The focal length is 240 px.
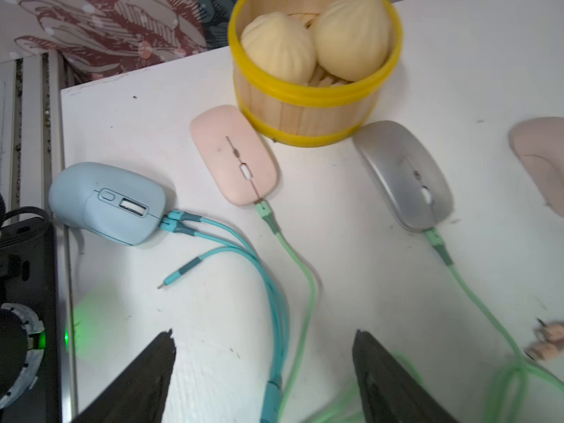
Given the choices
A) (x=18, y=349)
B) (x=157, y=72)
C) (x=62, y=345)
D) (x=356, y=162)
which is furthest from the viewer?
(x=157, y=72)

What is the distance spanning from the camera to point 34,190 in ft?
0.710

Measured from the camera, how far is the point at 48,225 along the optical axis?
0.197 m

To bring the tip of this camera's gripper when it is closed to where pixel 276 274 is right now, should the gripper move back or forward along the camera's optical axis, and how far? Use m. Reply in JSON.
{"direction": "forward", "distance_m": 0.110}

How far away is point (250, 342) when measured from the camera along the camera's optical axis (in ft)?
0.614

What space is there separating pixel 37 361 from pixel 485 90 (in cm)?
49.5

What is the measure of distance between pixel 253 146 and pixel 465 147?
22.4 centimetres

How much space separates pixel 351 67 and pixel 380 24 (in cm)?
4.4

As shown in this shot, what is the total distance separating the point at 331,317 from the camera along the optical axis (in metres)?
0.196

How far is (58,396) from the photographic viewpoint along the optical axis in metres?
0.164

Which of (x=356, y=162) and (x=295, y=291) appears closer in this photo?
(x=295, y=291)

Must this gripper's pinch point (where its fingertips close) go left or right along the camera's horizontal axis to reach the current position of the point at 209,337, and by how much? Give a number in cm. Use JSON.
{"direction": "left", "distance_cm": 5.2}

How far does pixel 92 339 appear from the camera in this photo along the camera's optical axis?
0.590ft

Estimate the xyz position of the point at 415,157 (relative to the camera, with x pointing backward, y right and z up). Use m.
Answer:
(-0.235, 0.125, 0.048)

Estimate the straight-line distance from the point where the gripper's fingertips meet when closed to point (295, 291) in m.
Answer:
0.108

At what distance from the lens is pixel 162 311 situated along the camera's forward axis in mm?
190

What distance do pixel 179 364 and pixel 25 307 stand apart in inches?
4.93

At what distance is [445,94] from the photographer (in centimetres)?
29.0

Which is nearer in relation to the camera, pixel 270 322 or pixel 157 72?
pixel 270 322

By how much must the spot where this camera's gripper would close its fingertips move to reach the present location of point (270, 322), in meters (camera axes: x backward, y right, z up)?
(-0.097, -0.003, -0.034)

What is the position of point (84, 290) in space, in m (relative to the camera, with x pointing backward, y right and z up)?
(-0.191, -0.170, -0.064)

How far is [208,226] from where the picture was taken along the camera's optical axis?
0.218 meters

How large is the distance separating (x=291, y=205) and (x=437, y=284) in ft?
0.459

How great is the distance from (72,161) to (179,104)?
124 millimetres

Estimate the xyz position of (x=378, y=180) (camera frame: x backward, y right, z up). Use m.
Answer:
(-0.233, 0.090, 0.028)

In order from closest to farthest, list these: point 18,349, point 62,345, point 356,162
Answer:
point 18,349 → point 62,345 → point 356,162

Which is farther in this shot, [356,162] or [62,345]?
[356,162]
